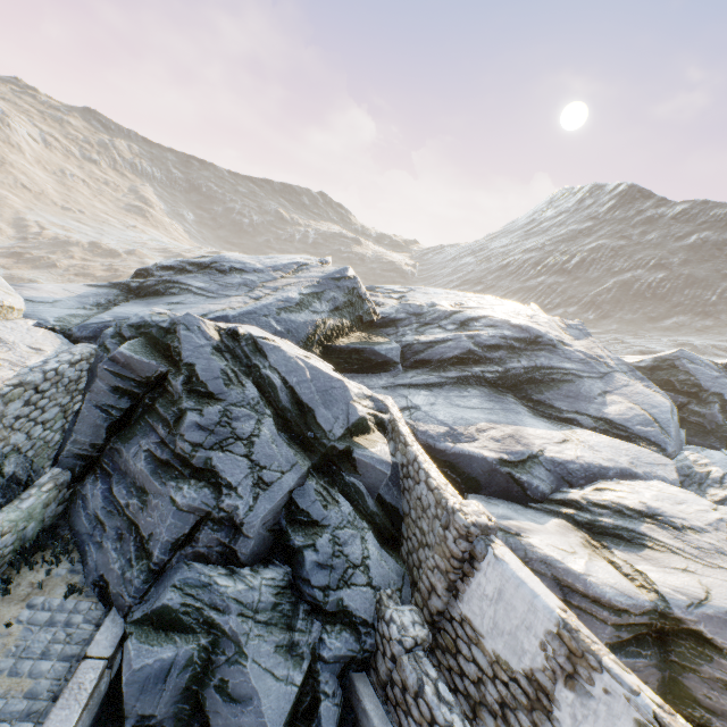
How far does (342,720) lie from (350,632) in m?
1.41

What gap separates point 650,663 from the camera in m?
6.60

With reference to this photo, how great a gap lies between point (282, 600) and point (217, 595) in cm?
119

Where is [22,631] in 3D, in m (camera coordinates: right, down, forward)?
(-5.37, 4.21, 5.71)

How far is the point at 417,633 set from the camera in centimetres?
614

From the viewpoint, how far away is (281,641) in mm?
6027

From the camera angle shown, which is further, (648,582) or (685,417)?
(685,417)

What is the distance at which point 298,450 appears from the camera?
782 cm

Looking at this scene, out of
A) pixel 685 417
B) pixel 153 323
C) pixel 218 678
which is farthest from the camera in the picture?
pixel 685 417

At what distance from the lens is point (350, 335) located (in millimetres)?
15398

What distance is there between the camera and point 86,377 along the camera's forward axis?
936 cm

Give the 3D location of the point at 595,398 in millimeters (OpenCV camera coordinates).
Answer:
(9871, 1472, 15445)

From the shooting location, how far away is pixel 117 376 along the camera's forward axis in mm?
7699

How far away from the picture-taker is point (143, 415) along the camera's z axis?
7902 mm

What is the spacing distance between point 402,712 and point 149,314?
32.3 feet

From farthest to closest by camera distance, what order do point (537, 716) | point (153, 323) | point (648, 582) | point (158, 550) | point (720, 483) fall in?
point (720, 483), point (153, 323), point (648, 582), point (158, 550), point (537, 716)

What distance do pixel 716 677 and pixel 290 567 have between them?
25.1 ft

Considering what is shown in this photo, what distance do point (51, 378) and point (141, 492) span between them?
3480 mm

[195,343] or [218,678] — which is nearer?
[218,678]

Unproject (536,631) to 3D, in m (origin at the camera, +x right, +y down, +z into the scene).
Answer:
(2.43, 3.75, 5.09)

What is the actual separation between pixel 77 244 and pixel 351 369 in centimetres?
7200

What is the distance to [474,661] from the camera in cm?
584
